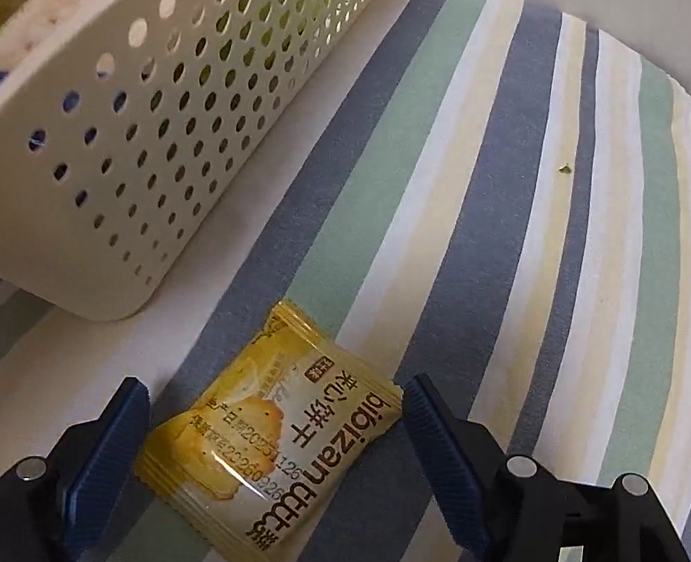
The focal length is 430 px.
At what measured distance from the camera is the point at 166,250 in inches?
5.01

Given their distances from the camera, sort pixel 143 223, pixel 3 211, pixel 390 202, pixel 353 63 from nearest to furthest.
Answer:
pixel 3 211 → pixel 143 223 → pixel 390 202 → pixel 353 63

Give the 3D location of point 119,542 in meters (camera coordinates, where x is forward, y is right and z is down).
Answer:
(0.098, -0.064, 0.080)

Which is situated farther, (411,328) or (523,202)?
(523,202)

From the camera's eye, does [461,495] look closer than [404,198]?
Yes

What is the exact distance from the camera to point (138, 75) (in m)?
0.071

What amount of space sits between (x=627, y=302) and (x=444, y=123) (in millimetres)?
114

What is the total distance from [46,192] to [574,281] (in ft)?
0.582

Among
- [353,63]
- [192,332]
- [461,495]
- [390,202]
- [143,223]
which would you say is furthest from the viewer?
[353,63]

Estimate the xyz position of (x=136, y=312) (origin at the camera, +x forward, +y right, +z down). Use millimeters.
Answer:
(131, -70, 11)

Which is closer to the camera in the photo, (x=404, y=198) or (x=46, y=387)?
(x=46, y=387)

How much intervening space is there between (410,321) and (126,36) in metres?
0.120

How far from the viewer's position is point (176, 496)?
108 mm

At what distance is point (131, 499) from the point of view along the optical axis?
0.106 meters

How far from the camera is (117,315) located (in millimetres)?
124

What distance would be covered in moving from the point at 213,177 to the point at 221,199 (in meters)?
0.018

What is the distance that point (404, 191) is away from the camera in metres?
0.164

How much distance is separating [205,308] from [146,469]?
5.7 centimetres

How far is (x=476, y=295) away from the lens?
0.151 metres

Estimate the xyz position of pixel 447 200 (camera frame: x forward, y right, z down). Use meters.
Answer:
(0.165, 0.041, -0.031)

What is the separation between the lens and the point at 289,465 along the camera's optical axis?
112mm

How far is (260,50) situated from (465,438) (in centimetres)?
12.5

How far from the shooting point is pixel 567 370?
145mm
